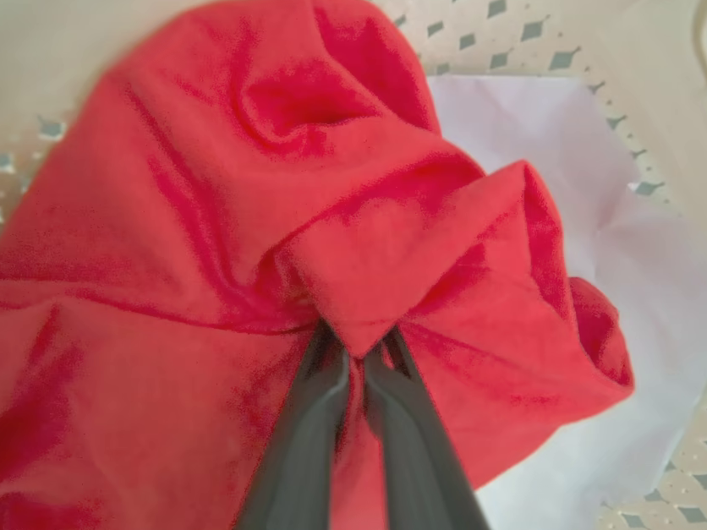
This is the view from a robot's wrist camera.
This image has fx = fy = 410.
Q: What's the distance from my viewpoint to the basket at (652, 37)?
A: Approximately 10.4 cm.
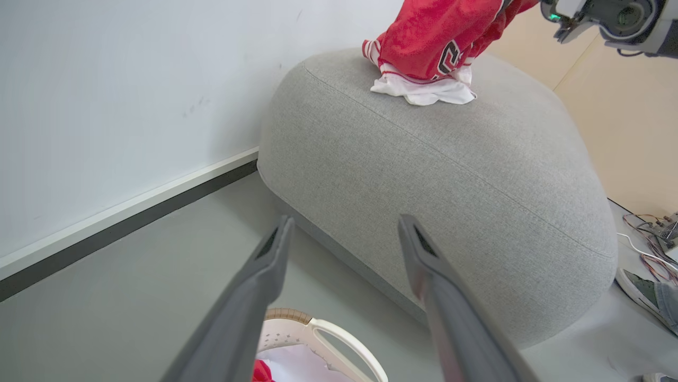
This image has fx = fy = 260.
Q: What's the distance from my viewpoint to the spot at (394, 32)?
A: Approximately 32.7 cm.
